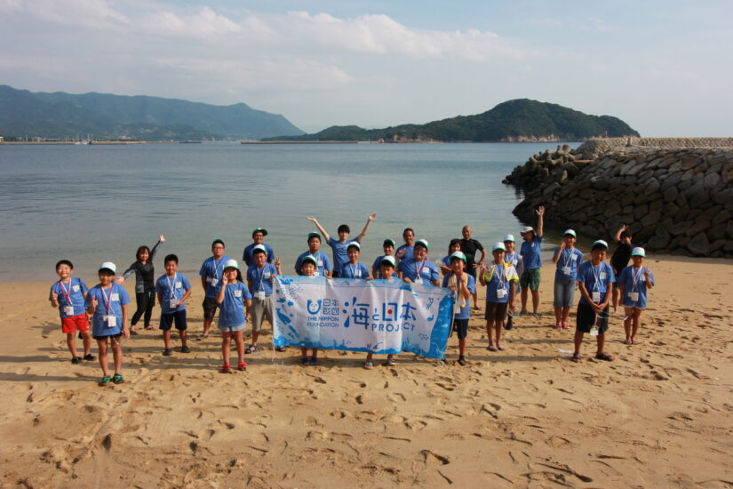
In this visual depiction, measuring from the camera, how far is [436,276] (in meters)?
7.83

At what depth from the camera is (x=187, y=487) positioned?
4.69m

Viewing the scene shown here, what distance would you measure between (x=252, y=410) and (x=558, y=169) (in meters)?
31.8

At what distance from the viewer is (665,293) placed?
1205 centimetres

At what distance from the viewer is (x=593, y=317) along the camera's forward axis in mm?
7637

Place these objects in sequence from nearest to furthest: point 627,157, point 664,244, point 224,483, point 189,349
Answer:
point 224,483 < point 189,349 < point 664,244 < point 627,157

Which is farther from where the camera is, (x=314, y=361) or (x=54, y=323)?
(x=54, y=323)

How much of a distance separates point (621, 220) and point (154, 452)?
20679mm

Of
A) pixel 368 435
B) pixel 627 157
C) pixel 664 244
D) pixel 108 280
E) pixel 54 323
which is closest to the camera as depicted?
pixel 368 435

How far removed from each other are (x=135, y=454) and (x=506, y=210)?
3004cm

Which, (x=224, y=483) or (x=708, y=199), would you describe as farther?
(x=708, y=199)

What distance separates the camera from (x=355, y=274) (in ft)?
26.0

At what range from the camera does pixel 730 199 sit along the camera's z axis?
59.0ft

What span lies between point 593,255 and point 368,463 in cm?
469

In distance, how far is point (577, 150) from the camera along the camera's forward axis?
40.4 metres

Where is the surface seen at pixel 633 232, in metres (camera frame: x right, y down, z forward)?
(10.15, -0.46, 20.22)

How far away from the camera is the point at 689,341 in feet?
28.0

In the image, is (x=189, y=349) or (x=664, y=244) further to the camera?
(x=664, y=244)

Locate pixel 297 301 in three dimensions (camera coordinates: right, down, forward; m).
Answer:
(-0.98, 0.81, 7.56)

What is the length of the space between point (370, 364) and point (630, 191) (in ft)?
61.7

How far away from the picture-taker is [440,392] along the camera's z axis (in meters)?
6.65

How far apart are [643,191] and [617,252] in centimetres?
1318

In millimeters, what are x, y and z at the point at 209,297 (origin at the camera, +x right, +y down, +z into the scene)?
(-2543, 855, 8609)
